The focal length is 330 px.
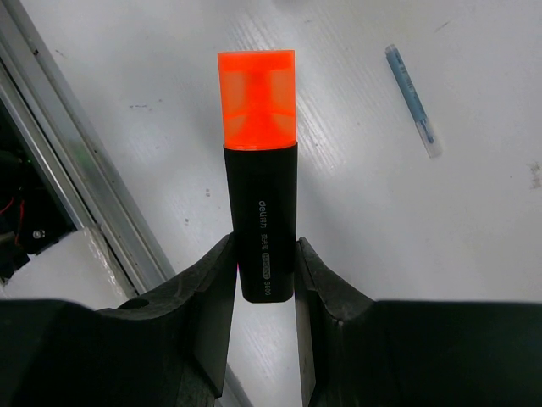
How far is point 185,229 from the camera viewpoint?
0.38 m

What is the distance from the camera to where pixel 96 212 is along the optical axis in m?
0.40

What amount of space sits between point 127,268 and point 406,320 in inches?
16.62

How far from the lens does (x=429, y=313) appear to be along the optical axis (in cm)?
3.3

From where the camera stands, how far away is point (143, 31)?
1.225 feet

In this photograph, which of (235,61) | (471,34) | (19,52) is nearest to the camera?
(235,61)

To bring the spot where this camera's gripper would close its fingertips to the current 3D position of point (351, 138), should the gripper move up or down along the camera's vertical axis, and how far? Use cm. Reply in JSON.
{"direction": "up", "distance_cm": 8.4}

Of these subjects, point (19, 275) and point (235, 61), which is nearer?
point (235, 61)

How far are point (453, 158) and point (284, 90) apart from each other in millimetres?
284

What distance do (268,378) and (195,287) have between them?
1.129ft

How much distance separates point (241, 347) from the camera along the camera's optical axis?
0.38m

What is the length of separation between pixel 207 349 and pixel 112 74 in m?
0.39

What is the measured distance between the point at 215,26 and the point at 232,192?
0.30 meters

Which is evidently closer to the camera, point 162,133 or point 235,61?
point 235,61

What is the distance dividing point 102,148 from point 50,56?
0.13 meters

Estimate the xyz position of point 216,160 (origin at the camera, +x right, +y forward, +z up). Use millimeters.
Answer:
(-69, 371, 45)

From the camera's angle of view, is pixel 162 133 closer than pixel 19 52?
Yes

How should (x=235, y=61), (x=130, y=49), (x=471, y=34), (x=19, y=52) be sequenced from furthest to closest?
(x=19, y=52), (x=130, y=49), (x=471, y=34), (x=235, y=61)

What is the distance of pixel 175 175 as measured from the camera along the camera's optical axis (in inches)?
14.94

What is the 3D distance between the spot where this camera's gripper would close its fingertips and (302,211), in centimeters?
21.5

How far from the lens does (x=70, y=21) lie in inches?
15.17

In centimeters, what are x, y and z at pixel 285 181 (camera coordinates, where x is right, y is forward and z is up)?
(0.3, 12.5, 0.7)

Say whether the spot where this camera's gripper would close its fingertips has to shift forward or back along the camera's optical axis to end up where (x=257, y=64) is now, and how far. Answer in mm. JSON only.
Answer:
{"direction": "back", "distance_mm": 42}

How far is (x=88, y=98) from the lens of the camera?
38.9 centimetres

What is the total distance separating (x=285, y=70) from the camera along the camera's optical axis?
0.11 m

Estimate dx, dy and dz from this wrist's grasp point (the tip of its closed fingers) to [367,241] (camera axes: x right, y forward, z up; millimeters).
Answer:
(101, 205, -24)

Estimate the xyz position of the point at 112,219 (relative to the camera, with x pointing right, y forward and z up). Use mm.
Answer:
(-202, 401, -22)
